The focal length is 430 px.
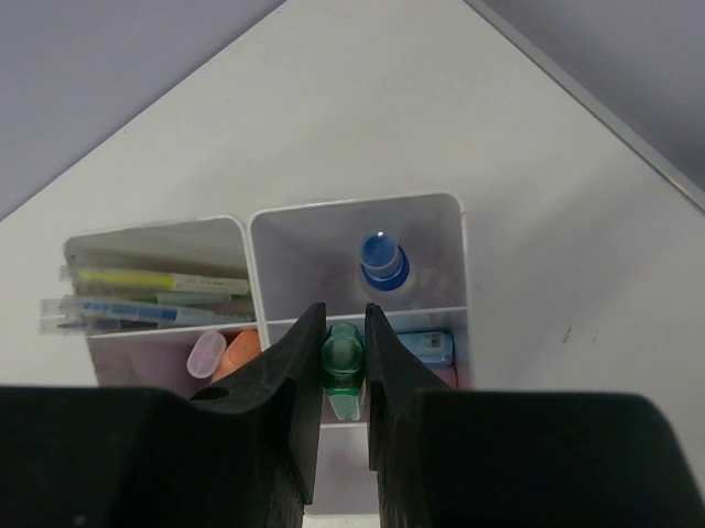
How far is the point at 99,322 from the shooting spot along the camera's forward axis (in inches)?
8.41

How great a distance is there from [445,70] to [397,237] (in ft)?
0.632

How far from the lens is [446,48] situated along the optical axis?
0.351m

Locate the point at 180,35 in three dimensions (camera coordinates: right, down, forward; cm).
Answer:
(-15.1, -18.7, 35.5)

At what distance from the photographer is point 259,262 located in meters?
0.198

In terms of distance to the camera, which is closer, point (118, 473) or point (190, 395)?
point (118, 473)

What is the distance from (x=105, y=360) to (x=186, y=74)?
0.906 ft

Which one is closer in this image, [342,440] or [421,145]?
[342,440]

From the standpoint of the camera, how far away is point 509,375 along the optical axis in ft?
0.939

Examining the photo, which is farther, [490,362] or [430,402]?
[490,362]

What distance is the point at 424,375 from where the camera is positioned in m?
0.087

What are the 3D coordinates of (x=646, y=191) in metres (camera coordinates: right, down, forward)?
(0.199, -0.048, 0.300)

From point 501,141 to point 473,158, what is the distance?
25mm

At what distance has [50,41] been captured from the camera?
0.979 ft

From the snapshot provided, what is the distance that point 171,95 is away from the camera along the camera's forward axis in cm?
38.3

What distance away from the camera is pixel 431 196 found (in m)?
0.183

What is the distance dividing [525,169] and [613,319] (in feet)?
0.394

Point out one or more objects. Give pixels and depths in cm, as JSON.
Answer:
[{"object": "green marker", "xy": [343, 358], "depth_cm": 11.8}, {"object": "purple marker", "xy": [206, 354], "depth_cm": 21.1}, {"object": "blue marker", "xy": [383, 262], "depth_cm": 18.3}, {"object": "blue eraser", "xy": [425, 349], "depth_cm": 27.4}, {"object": "orange marker", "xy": [240, 351], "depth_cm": 21.1}]
